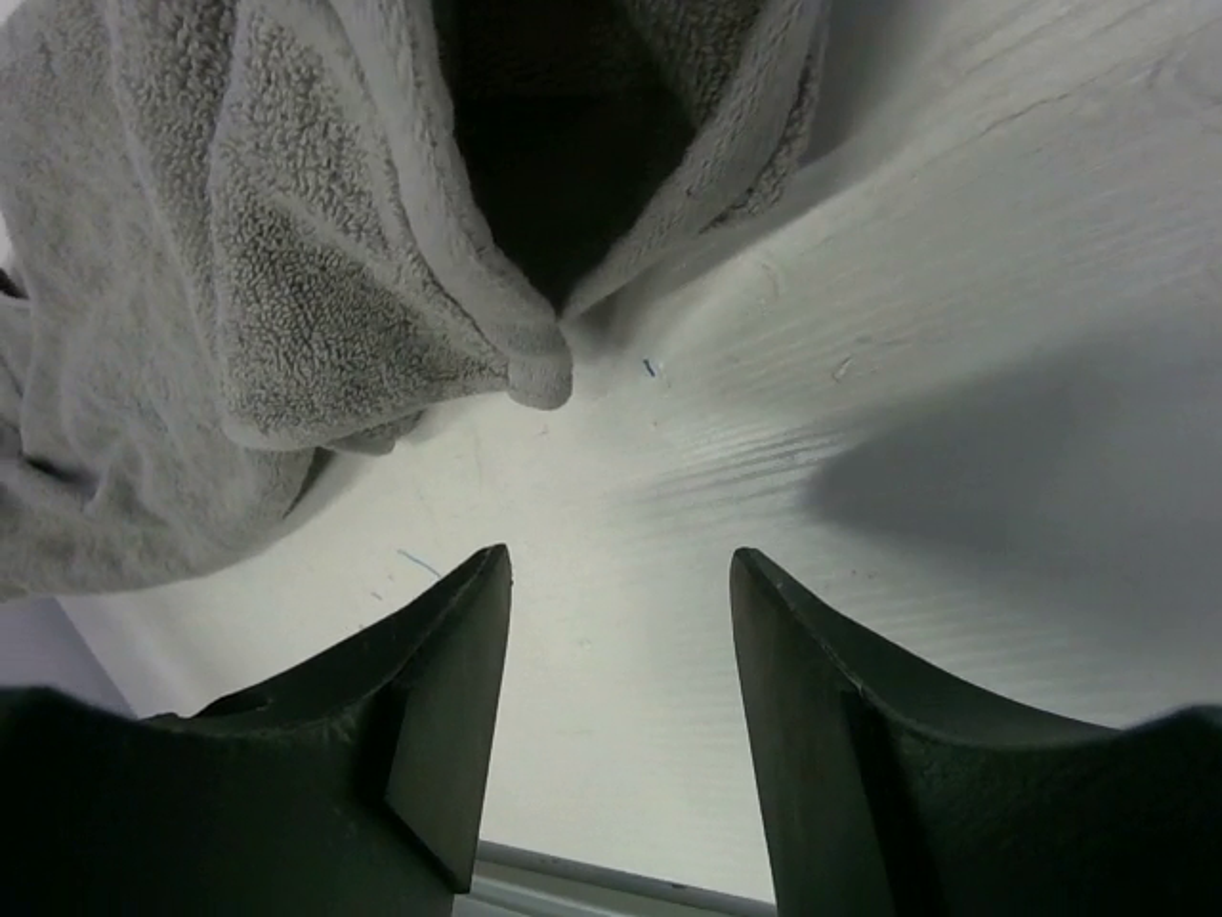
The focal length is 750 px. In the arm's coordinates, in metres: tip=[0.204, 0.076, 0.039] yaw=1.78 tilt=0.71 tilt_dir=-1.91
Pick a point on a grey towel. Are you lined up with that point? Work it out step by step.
Grey towel: at (302, 220)
Spot straight below the gripper: (701, 493)
Error right in the image ~ -0.044 m
Error up in the image ~ 0.064 m
Image right, in the arm's axes = (cos(yaw), sin(yaw)) = (cos(1.78), sin(1.78)) = (-0.208, 0.978)
Image up, in the arm's axes = (-sin(yaw), cos(yaw)) = (-0.978, -0.208)
Move = error right * image right + error up * image up = -0.044 * (-0.208, 0.978) + 0.064 * (-0.978, -0.208) = (-0.053, -0.056) m
Goal = tip + move = (0.204, 0.076) + (-0.053, -0.056) = (0.151, 0.020) m
Length of the move = sqrt((-0.053)**2 + (-0.056)**2) = 0.077 m
Lined up (within 0.02 m)? 0.077 >= 0.02, so no
